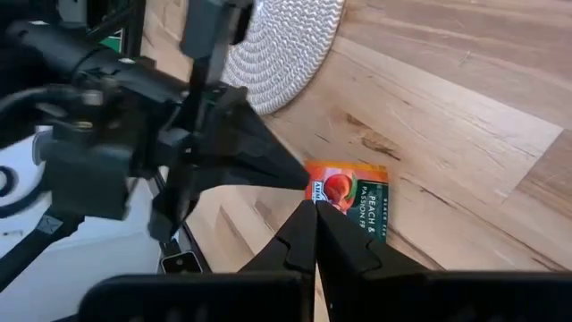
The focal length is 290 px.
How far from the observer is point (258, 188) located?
0.289 metres

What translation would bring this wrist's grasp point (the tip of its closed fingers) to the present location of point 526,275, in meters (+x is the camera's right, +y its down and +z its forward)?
(0.018, -0.005, -0.074)

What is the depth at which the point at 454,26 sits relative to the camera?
0.150 m

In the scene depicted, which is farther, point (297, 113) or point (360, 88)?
point (297, 113)

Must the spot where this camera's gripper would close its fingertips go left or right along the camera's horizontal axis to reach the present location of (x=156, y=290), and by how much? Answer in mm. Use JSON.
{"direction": "left", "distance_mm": 26}

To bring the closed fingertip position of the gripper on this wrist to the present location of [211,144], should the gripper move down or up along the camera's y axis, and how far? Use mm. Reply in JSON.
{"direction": "up", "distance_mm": 29}

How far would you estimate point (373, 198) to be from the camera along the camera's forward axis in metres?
0.186

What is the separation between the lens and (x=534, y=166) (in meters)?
0.127

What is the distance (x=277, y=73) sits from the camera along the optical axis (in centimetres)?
25.3

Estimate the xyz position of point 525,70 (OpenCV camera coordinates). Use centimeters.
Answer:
(10.5, -4.1, 12.9)

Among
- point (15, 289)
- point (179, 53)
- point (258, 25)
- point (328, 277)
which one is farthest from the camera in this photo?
point (15, 289)

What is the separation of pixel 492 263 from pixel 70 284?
304.0cm

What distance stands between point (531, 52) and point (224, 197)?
29.7cm

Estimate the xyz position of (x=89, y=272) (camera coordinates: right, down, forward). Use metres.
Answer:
(-1.693, 0.938, 2.431)

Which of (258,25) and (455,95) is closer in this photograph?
(455,95)

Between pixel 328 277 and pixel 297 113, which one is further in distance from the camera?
pixel 297 113

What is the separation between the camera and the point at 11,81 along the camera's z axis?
16.1 cm

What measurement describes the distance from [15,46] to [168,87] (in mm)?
95

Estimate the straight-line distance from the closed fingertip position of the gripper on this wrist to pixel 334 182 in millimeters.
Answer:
103

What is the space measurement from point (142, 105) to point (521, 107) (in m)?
0.190

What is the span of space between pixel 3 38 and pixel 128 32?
44.6cm

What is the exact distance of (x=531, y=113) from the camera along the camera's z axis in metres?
0.127

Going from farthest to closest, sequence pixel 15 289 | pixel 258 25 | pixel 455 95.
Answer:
pixel 15 289 > pixel 258 25 > pixel 455 95

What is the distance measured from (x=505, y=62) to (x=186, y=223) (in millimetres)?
419

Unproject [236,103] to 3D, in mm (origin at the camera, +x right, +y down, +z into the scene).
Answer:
(-35, -38, 190)

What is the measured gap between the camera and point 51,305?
2229 mm

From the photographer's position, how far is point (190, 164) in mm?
185
